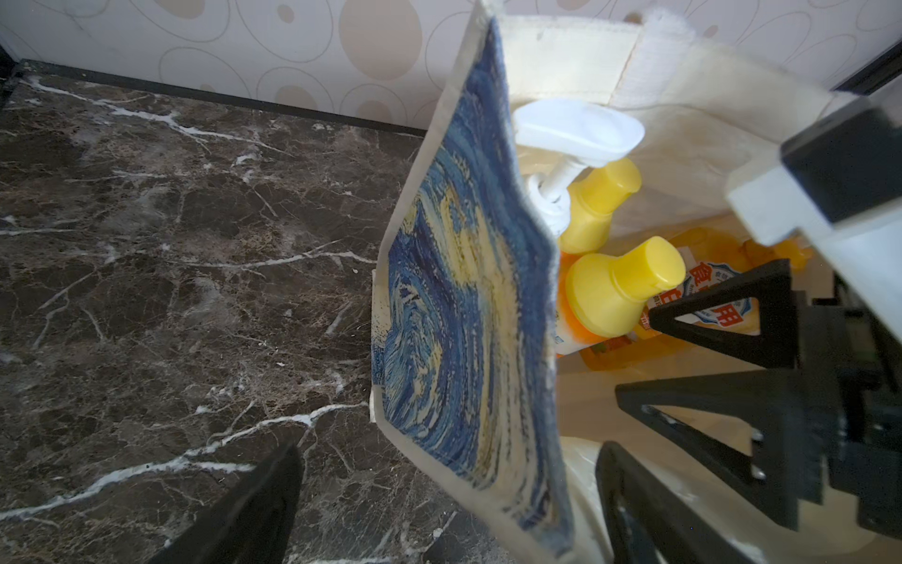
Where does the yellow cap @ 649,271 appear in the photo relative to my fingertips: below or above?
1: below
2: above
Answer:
2: above
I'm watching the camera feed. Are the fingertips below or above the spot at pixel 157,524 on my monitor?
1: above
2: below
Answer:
1: above
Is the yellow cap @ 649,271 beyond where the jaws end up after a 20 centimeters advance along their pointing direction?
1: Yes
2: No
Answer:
2: No
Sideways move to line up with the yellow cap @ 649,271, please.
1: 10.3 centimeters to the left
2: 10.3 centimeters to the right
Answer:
2: 10.3 centimeters to the right
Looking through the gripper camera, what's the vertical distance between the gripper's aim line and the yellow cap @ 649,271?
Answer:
2.0 centimeters up
